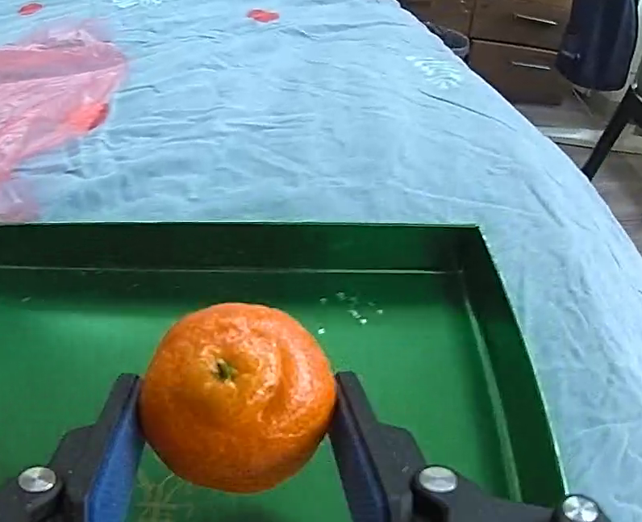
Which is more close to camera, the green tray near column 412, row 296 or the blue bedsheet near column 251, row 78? the green tray
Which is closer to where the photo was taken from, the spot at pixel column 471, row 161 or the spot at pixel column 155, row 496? the spot at pixel column 155, row 496
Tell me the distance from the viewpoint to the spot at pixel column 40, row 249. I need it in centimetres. 23.7 cm
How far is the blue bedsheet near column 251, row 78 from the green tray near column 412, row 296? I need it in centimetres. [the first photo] 26.9 cm
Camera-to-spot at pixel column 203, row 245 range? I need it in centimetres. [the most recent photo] 24.5 cm
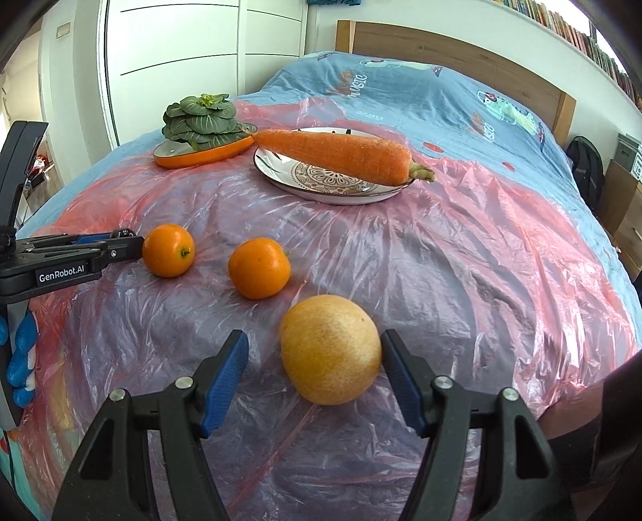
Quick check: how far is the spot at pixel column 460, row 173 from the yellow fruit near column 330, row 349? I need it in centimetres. 32.1 cm
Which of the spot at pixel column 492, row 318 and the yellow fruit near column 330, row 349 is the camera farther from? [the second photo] the spot at pixel column 492, row 318
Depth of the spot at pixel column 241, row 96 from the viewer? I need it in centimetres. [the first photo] 39.1 cm
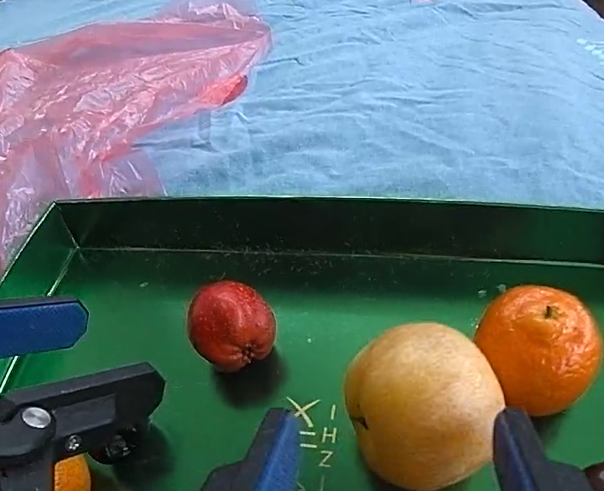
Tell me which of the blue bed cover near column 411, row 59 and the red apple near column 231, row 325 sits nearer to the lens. the red apple
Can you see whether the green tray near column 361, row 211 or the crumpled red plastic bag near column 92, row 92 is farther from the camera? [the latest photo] the crumpled red plastic bag
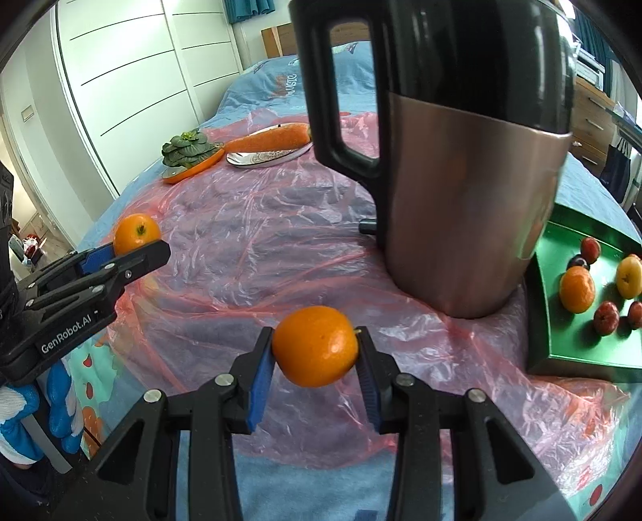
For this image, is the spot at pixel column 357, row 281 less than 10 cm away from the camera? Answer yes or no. no
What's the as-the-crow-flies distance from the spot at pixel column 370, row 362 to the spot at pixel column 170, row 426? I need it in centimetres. 7.8 cm
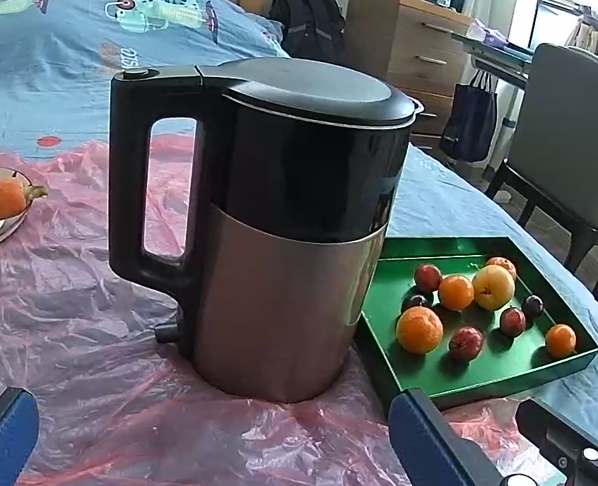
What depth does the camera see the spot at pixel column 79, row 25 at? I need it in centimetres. 99.1 cm
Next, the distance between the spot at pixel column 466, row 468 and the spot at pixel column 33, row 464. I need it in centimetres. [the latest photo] 28.2 cm
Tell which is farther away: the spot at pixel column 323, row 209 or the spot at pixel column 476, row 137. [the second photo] the spot at pixel column 476, row 137
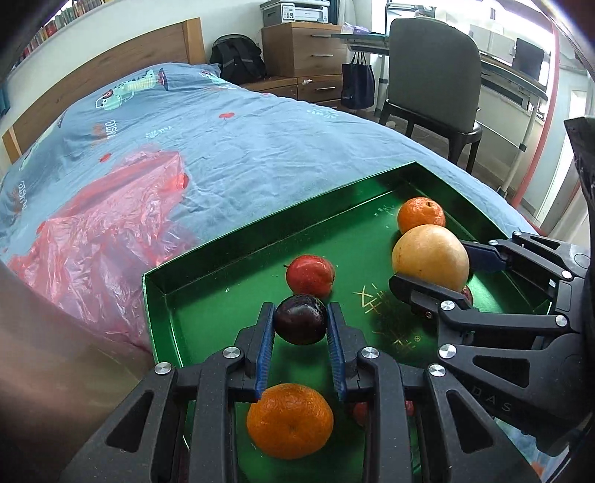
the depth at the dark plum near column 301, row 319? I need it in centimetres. 10.2 cm
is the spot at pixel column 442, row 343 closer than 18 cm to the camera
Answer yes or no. yes
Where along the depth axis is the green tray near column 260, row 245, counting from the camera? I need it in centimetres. 19.5 cm
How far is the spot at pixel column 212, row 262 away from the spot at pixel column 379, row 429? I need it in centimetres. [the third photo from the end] 24.7 cm
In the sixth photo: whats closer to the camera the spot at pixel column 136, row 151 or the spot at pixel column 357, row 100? the spot at pixel column 136, row 151
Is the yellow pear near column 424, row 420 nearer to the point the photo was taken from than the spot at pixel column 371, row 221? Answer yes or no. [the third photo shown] yes
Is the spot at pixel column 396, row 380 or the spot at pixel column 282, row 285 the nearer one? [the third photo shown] the spot at pixel column 396, row 380
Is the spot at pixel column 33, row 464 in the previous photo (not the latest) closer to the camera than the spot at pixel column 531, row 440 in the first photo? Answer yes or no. no
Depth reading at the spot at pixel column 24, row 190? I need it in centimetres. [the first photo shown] 27.0 cm
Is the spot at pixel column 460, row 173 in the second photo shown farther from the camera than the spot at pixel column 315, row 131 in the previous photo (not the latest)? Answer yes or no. yes
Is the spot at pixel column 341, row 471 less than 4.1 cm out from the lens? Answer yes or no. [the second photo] no
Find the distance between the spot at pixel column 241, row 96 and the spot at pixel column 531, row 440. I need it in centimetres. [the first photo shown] 33.3 cm
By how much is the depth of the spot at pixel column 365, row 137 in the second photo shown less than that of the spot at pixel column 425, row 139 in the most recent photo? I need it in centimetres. 119.7 cm
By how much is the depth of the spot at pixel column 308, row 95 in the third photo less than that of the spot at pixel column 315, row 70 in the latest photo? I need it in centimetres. 83.8 cm
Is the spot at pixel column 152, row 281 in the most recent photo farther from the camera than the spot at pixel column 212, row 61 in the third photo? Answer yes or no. no
